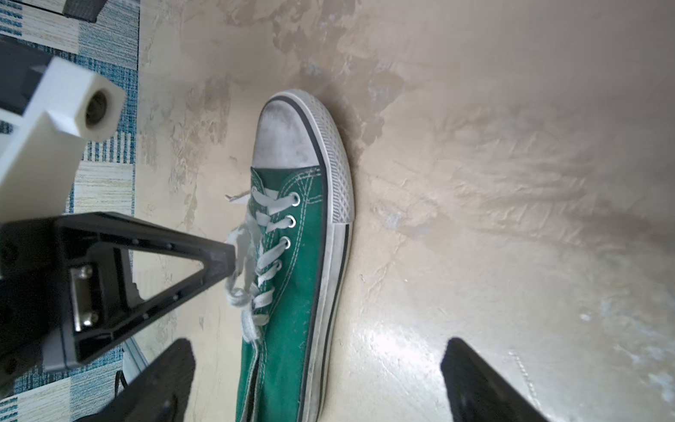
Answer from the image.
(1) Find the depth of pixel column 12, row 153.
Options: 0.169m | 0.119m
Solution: 0.119m
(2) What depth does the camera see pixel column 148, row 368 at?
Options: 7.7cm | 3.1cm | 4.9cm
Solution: 7.7cm
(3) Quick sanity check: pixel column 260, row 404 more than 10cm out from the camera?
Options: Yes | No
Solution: Yes
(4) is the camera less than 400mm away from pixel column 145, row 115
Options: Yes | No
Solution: No
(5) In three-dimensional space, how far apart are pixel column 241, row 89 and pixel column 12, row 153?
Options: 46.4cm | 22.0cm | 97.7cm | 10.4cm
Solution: 22.0cm
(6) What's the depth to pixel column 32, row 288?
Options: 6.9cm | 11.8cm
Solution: 11.8cm
